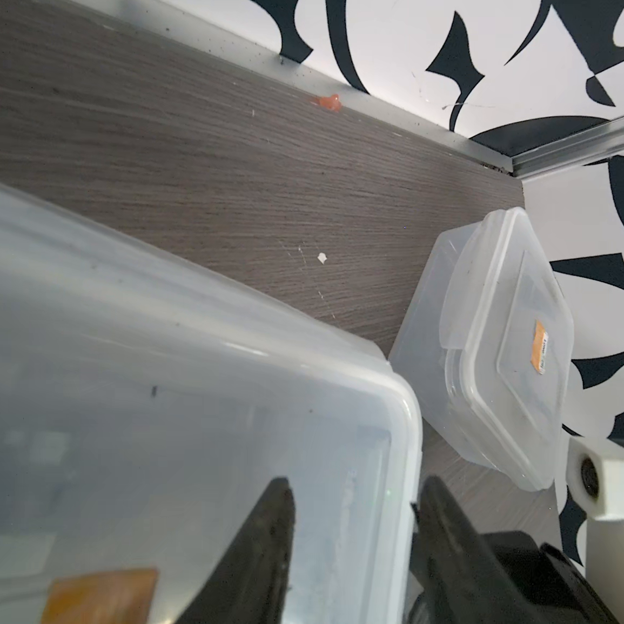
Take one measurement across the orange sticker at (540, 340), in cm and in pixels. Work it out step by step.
Physical size ≈ 3.8 cm
Edges: (537, 370), (542, 324)
Size in the image = √((542 − 537)² + (370 − 324)²) = 46 px
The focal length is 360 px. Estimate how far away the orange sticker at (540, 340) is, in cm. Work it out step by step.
Depth = focal length × physical size ÷ size in the image = 360 × 3.8 ÷ 46 = 29.7 cm
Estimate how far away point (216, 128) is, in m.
0.215
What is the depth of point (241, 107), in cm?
22.8
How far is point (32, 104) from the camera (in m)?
0.157
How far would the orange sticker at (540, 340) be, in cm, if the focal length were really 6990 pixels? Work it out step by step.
Depth = focal length × physical size ÷ size in the image = 6990 × 3.8 ÷ 46 = 577.4 cm
